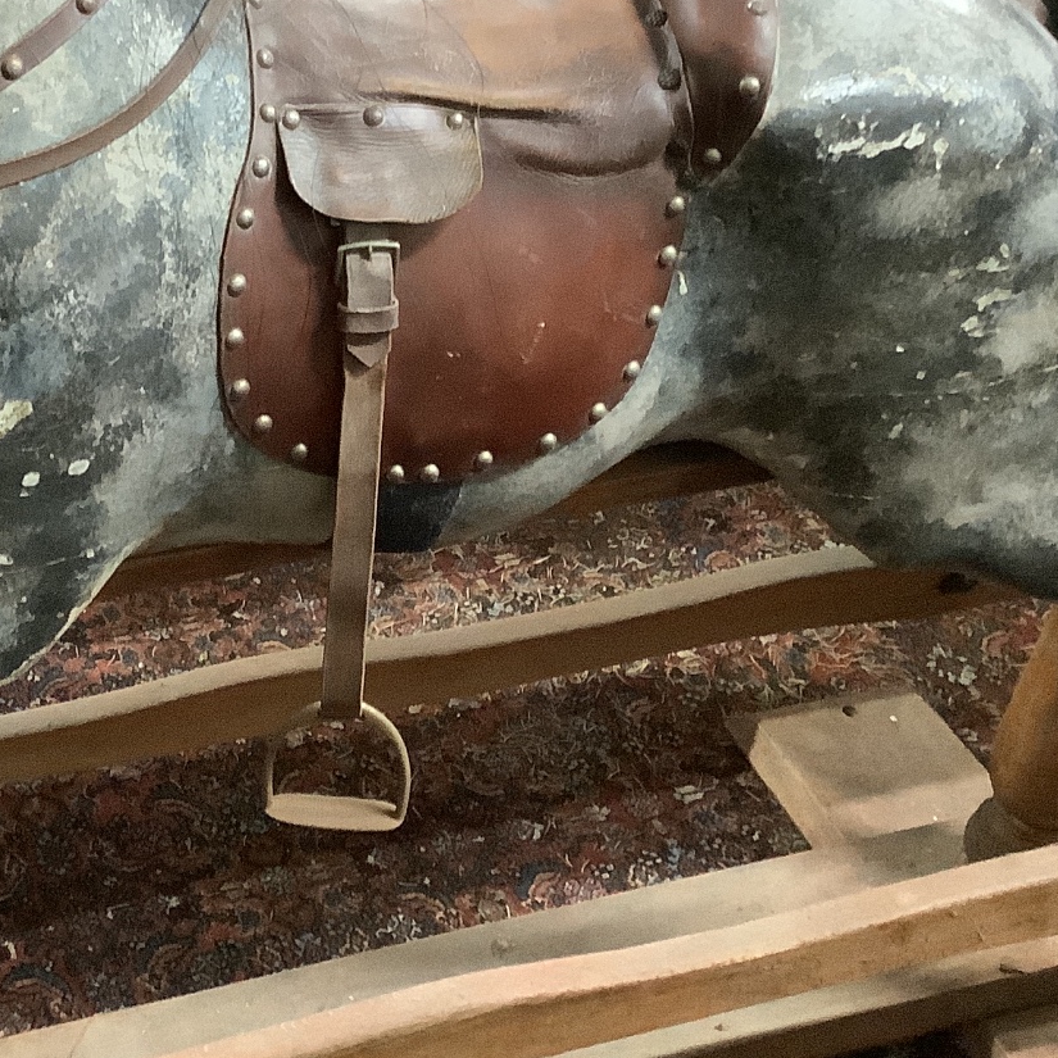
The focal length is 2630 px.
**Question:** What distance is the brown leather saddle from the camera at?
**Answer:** Approx. 125cm.

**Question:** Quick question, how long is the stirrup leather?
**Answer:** Approx. 29cm.

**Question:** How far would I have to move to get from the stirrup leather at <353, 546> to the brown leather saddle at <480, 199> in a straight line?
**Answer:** Approx. 18cm.

